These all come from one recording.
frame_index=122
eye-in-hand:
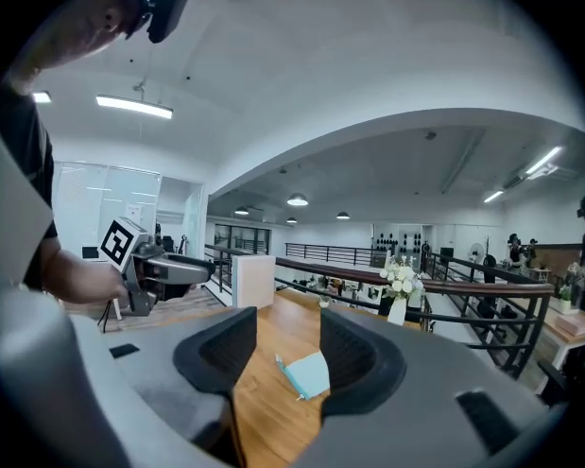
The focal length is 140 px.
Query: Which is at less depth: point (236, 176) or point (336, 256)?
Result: point (236, 176)
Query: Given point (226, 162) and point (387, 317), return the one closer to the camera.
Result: point (387, 317)
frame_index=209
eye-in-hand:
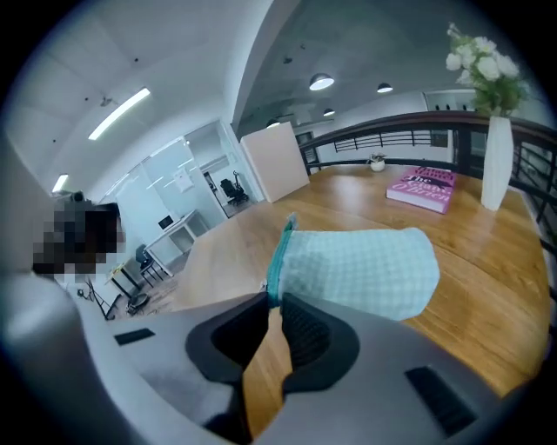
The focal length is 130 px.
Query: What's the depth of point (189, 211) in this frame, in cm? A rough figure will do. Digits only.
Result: 267
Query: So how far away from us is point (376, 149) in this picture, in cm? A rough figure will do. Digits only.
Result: 430
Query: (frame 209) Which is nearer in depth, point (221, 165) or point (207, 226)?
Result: point (207, 226)
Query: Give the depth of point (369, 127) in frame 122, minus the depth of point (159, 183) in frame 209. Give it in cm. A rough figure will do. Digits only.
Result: -131
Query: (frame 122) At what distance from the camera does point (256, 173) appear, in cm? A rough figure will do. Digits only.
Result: 194
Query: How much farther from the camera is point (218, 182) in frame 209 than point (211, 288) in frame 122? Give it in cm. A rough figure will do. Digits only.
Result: 254
